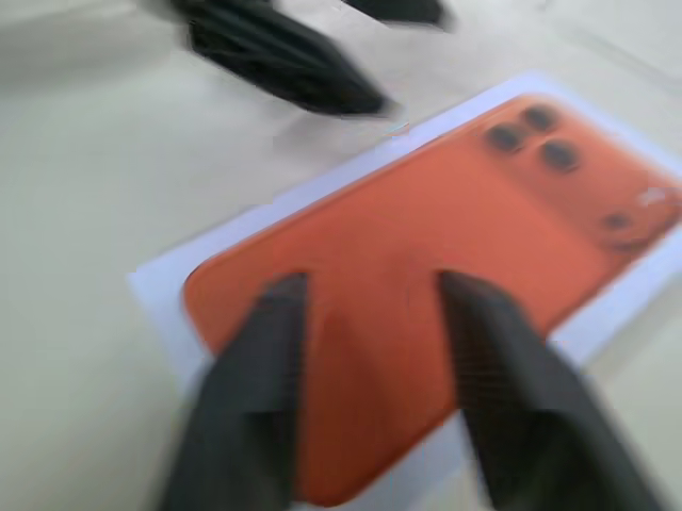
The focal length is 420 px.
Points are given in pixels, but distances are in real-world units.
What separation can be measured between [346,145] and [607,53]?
17.8 centimetres

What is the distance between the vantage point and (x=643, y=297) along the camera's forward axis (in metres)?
0.15

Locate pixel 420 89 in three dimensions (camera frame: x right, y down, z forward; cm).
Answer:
(4.4, -8.5, 21.4)

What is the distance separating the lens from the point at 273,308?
7.7 cm

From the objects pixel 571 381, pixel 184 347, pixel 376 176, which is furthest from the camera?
pixel 376 176

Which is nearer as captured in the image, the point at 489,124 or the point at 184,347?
the point at 184,347

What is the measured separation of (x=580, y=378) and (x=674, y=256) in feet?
0.43

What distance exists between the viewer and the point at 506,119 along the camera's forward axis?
0.660 ft

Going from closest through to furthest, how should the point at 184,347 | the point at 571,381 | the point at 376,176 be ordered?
the point at 571,381 < the point at 184,347 < the point at 376,176

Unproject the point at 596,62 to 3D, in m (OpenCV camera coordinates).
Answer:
(0.150, -0.111, 0.238)

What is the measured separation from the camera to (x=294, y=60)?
15.6cm

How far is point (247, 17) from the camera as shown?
15.4cm

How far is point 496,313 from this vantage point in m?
0.07

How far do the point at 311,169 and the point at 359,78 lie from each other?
0.139ft

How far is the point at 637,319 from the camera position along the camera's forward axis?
14.1cm

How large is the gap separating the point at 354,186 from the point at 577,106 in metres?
0.13

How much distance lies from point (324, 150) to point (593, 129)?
0.424 ft

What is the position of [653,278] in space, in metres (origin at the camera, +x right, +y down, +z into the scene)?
(0.116, 0.008, 0.151)

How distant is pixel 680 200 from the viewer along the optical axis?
6.82 inches

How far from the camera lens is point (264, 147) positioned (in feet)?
0.61

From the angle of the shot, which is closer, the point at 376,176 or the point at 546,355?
the point at 546,355
